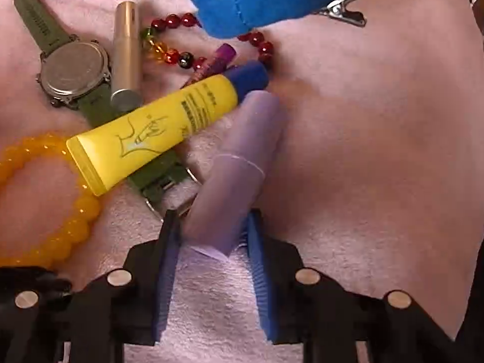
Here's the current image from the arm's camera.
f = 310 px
### Leaving out the nearer of the watch and the mauve tube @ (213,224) to the camera, is the watch the one left?
yes

### If you subtract the horizontal image position of the watch from that of the mauve tube, measured from the left edge, is the result positive?
yes

### Would moving the mauve tube leftward in the camera view bring it horizontally closer to the watch?
yes

### If a photographer sorted just the watch and the mauve tube into near and far layers, would the watch go in the background or the foreground?
the background

### If the items were numbered upward starting from the bottom of the picture, which of the mauve tube or the watch gets the larger number?
the watch

